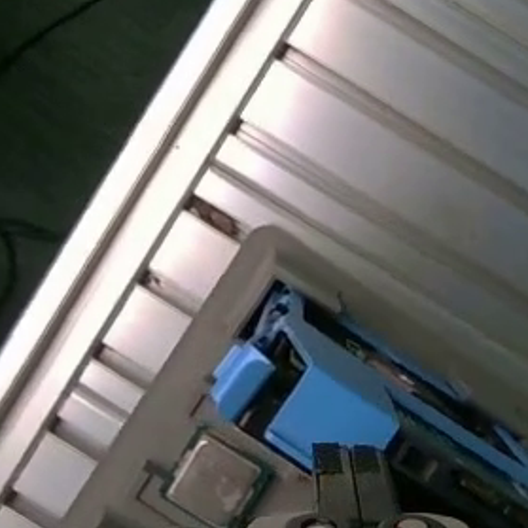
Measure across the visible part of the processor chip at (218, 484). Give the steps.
Physical size ≈ 3.5 cm
Endpoints: (180, 462), (250, 504)
Apparent size = √((250 - 180)² + (504 - 462)²) = 82 px
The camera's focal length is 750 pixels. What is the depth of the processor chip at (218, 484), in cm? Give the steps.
Distance = focal length × physical size / apparent size = 750 × 3.5 / 82 = 32.0 cm
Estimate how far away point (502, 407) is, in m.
0.334
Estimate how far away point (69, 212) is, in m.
1.180
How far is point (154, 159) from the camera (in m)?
0.341
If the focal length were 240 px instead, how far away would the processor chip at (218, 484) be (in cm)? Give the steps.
Distance = focal length × physical size / apparent size = 240 × 3.5 / 82 = 10.2 cm
